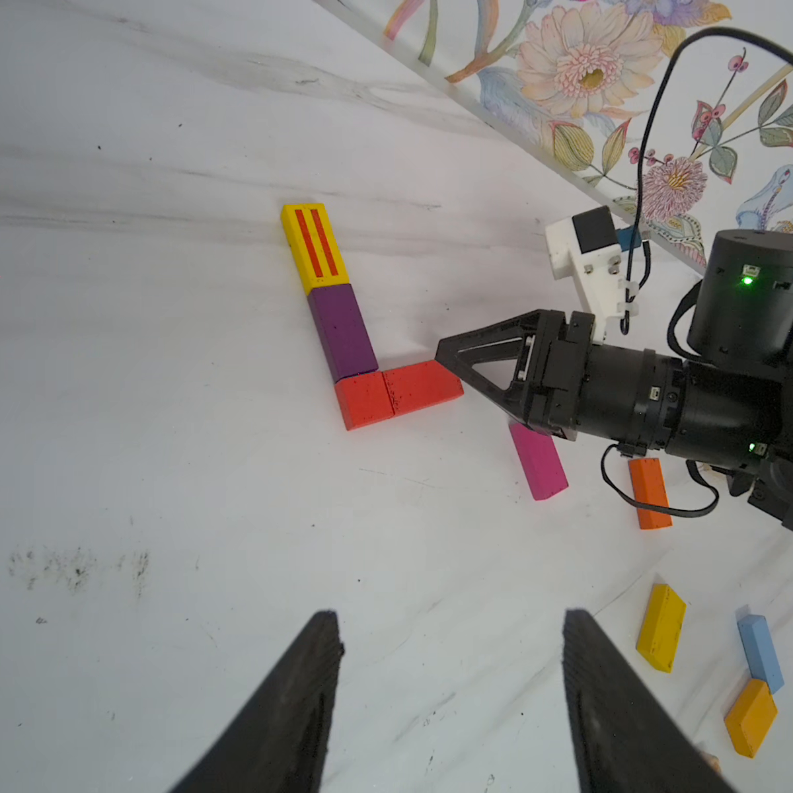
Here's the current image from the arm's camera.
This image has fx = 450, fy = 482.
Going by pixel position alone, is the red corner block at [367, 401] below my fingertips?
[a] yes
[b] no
[b] no
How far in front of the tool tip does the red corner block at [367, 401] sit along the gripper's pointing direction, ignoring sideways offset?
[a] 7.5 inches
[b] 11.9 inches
[a] 7.5 inches
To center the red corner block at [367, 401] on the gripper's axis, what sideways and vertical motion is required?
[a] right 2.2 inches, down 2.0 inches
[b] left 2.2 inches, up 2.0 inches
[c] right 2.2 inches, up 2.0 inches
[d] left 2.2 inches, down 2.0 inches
[d] left 2.2 inches, down 2.0 inches
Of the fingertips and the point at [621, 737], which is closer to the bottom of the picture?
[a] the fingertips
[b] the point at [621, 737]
[b] the point at [621, 737]
